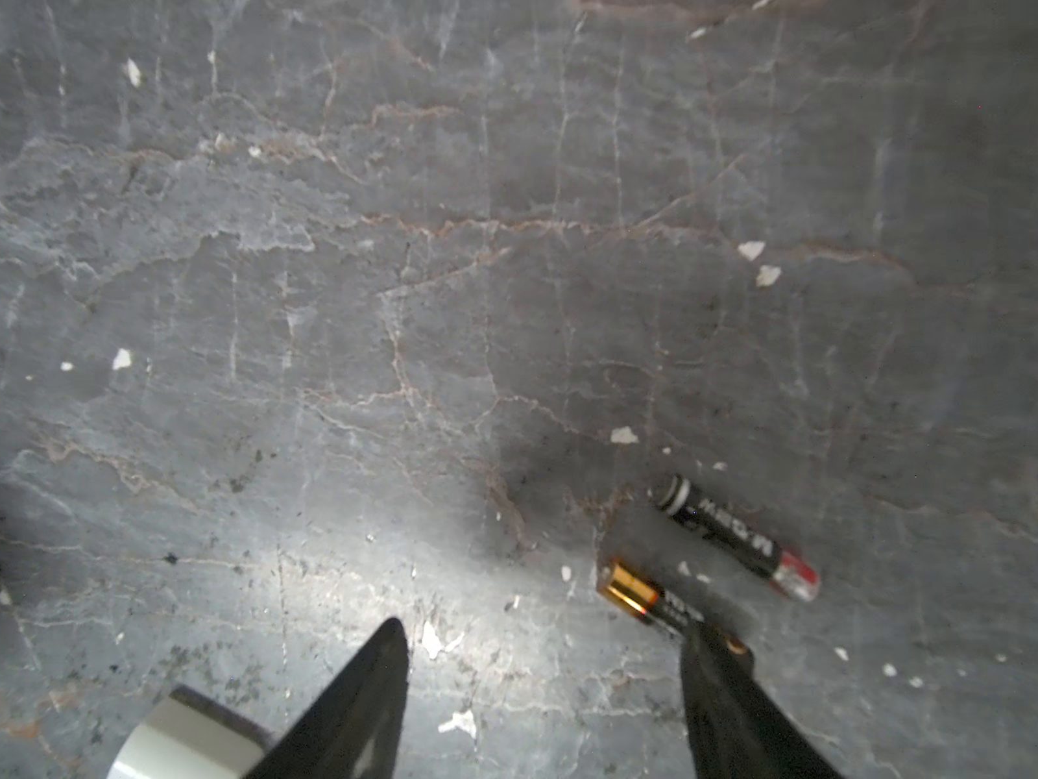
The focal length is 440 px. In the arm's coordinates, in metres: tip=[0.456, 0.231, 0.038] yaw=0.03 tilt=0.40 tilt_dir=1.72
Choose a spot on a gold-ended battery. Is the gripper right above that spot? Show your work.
Gold-ended battery: pixel (647, 599)
Where the gripper would land: (546, 581)
Gap right in the picture: about 0.027 m
Gap up in the picture: about -0.004 m
Picture right, in the arm's axes = (cos(yaw), sin(yaw)) = (cos(0.03), sin(0.03)) = (1.000, 0.030)
Picture up, in the arm's axes = (-sin(yaw), cos(yaw)) = (-0.030, 1.000)
Move = gap right * picture right + gap up * picture up = 0.027 * (1.000, 0.030) + (-0.004) * (-0.030, 1.000) = (0.027, -0.003) m
Goal = tip + move = (0.456, 0.231) + (0.027, -0.003) = (0.483, 0.228) m
Length of the move = sqrt(0.027^2 + (-0.003)^2) = 0.027 m
Lined up (within 0.02 m)? 0.027 >= 0.02, so no
